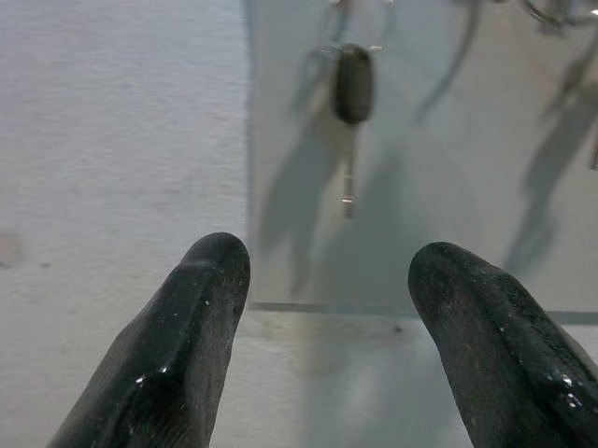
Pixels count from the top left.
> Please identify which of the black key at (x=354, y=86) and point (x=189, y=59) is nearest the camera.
the black key at (x=354, y=86)
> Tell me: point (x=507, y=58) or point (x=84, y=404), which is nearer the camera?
point (x=84, y=404)
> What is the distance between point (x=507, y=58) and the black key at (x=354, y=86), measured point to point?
about 82 millimetres
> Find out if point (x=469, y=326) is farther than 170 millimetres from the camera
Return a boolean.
false
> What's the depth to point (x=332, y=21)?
about 178 millimetres
